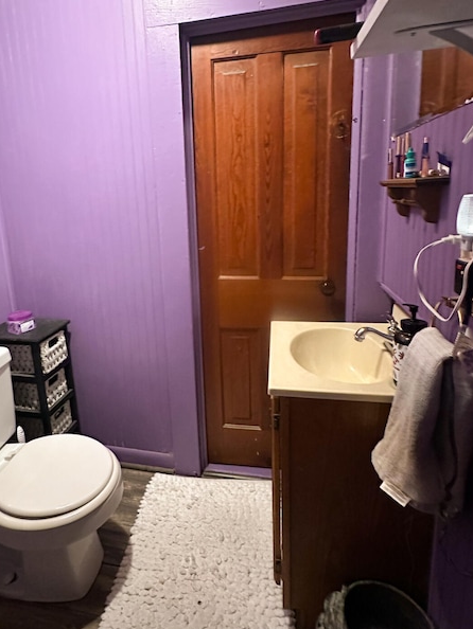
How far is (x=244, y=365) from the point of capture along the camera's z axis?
182 centimetres

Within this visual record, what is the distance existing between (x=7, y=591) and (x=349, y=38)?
201 cm

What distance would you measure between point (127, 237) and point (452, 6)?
134 cm

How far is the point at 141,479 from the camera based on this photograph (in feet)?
6.24

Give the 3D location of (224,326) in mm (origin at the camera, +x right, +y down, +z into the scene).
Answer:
(-69, 44, 1767)

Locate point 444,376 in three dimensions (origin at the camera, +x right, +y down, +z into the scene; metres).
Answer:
(0.41, 0.11, 0.81)

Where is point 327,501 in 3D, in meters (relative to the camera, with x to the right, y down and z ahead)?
(0.25, 0.53, 1.19)

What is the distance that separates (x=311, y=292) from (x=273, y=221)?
36cm

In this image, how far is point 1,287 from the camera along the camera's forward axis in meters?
1.68

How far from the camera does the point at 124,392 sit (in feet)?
6.06

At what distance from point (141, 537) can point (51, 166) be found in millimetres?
1621

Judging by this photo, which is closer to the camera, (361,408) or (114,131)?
(361,408)

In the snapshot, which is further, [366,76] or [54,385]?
[54,385]

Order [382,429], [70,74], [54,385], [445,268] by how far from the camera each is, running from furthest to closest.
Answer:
[54,385], [70,74], [382,429], [445,268]

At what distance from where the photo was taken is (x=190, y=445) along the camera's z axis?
6.08ft

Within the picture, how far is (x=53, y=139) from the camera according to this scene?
148 cm

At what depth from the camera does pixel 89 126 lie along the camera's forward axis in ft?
4.76

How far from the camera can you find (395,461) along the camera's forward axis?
89 cm

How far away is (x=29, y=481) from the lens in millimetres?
1239

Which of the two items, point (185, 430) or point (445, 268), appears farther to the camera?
point (185, 430)

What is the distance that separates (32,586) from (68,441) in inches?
18.4

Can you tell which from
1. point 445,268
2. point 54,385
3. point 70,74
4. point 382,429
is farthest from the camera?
point 54,385

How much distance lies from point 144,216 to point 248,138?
1.82 feet
